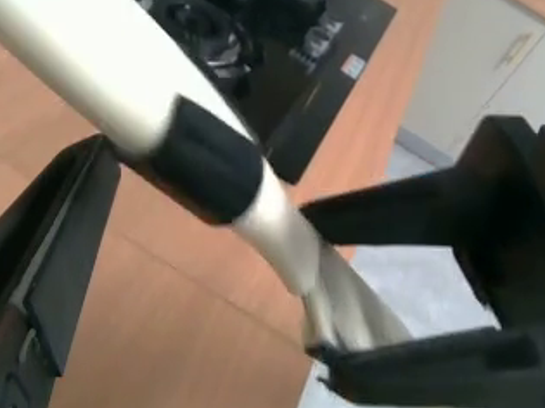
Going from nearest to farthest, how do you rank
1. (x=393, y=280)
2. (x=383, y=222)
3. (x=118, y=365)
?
(x=383, y=222) → (x=118, y=365) → (x=393, y=280)

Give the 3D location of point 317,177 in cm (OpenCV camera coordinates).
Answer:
(5.3, -3.2, 67.1)

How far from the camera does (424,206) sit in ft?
0.659

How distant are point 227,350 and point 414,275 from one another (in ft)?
5.150

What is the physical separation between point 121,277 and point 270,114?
1.037ft

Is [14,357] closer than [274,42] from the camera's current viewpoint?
Yes

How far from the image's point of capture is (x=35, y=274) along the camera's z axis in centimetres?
9.6

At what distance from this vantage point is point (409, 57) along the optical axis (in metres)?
1.073

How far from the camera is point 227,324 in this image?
48.6cm

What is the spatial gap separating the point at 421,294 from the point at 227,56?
53.86 inches

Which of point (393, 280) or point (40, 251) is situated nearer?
point (40, 251)

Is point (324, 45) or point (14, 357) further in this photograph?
point (324, 45)

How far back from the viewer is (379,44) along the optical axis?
3.441ft

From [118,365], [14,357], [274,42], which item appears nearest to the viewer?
[14,357]

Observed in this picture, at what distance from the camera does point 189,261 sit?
1.669 ft

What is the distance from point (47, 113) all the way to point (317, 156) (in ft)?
1.022

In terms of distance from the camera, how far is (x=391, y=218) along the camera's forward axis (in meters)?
0.201

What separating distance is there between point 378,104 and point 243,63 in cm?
24.2

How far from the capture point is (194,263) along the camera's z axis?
50.9cm

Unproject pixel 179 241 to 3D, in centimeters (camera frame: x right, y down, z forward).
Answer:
(-8.4, 3.3, 51.7)

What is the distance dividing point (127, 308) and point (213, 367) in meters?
0.082

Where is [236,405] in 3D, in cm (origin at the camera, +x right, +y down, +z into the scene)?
(-2.8, 15.4, 44.3)

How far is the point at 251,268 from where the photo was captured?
0.529 meters
